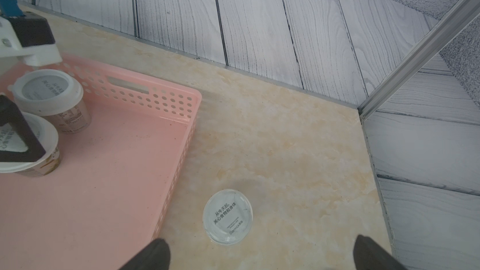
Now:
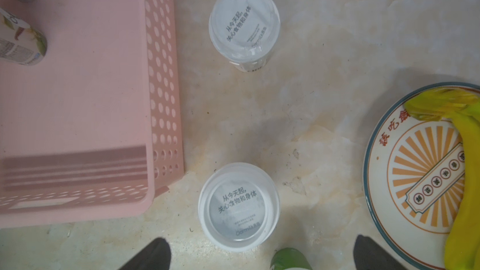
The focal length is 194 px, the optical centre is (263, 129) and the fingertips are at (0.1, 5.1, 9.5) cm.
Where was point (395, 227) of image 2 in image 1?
out of view
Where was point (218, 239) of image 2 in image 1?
out of view
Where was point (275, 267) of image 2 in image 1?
out of view
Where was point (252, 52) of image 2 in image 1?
[228, 239]
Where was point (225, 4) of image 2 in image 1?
[219, 196]
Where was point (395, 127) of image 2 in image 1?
out of view
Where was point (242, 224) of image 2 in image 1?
out of view
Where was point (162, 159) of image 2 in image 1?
out of view
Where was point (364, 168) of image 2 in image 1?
out of view
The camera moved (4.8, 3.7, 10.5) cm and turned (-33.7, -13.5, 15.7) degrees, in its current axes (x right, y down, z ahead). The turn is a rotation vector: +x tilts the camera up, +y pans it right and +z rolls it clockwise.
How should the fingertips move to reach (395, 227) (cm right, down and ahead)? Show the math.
Match in image 1: out of view, so can't triangulate
Depth ≈ 21.9 cm
Right of the camera ≈ 15.0 cm
Down from the camera ≈ 10.3 cm
Offset = (right, down, depth) − fingertips = (15.0, 10.3, 21.9) − (0.1, 5.1, 9.5) = (14.9, 5.2, 12.4) cm
Between the fingers? no
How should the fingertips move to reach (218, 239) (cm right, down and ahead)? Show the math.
Match in image 1: out of view, so can't triangulate
Depth ≈ 16.1 cm
Right of the camera ≈ -3.7 cm
Down from the camera ≈ 8.5 cm
Offset = (right, down, depth) − fingertips = (-3.7, 8.5, 16.1) − (0.1, 5.1, 9.5) = (-3.8, 3.4, 6.6) cm
Between the fingers? no
